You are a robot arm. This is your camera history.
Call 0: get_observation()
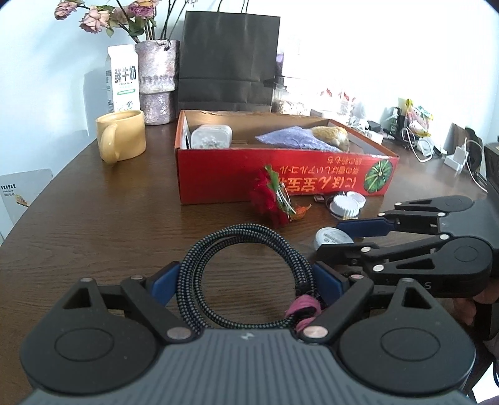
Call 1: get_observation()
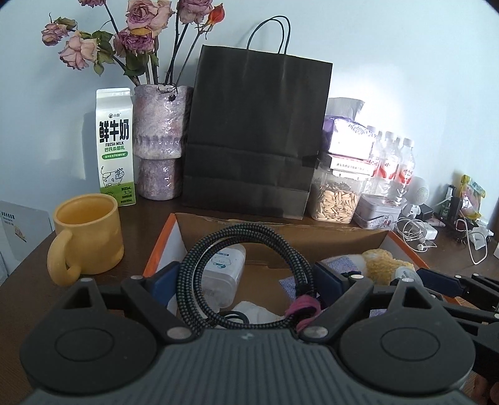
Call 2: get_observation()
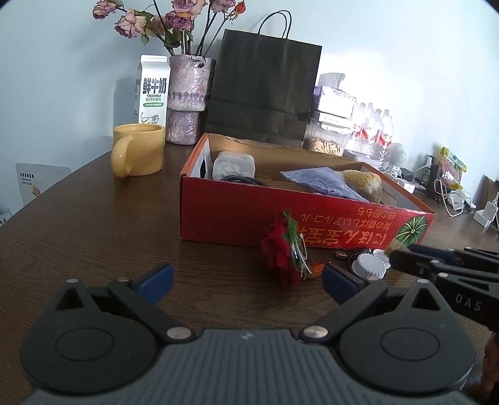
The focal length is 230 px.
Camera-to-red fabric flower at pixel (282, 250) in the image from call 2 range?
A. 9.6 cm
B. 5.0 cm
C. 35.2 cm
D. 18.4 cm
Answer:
D.
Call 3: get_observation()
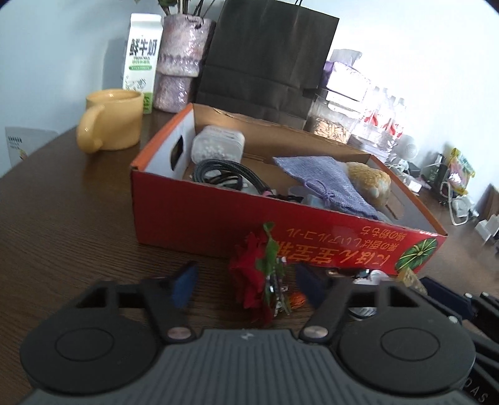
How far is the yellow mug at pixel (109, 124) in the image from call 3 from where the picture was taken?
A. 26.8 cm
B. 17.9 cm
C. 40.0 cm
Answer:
A.
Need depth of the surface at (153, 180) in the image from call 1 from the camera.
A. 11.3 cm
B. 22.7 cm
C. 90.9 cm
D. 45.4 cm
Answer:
D.
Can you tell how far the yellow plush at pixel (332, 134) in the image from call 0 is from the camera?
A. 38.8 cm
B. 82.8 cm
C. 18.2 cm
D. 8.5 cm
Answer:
A.
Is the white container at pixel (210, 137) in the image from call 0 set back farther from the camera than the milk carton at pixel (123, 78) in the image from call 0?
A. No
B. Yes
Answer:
A.
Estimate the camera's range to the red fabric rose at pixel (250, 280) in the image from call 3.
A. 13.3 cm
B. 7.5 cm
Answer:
A.
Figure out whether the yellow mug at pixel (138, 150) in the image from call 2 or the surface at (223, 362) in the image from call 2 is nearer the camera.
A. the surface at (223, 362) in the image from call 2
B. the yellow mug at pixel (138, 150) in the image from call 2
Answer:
A.
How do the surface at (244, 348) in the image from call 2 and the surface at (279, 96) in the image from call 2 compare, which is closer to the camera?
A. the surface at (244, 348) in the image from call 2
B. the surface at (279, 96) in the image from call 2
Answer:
A.
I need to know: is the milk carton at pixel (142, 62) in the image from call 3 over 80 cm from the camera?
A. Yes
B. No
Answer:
B.
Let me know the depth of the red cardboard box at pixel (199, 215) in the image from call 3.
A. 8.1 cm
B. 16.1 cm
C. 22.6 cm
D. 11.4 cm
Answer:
B.
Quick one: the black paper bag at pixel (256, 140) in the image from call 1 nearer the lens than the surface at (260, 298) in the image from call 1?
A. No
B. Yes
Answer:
A.
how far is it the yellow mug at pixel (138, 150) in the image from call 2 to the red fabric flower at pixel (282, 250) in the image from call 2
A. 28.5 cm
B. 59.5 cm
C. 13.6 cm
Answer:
A.
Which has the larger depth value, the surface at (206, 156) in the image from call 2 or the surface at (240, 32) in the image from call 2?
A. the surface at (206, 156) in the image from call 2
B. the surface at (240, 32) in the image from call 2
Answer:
B.
